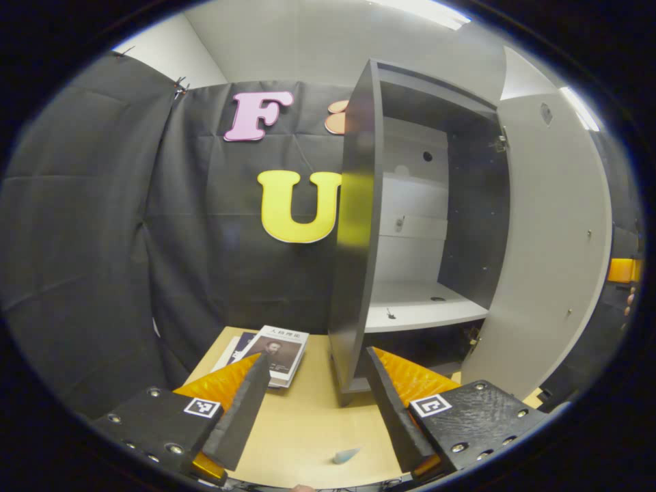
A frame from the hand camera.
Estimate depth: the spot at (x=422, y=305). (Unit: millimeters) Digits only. 509
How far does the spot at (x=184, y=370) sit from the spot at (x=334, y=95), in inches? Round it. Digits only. 70
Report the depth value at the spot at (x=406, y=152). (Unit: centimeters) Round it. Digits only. 65
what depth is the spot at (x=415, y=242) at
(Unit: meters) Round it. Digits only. 0.70
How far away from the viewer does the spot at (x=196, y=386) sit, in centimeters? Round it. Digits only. 8
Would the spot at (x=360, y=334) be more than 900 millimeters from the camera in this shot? no
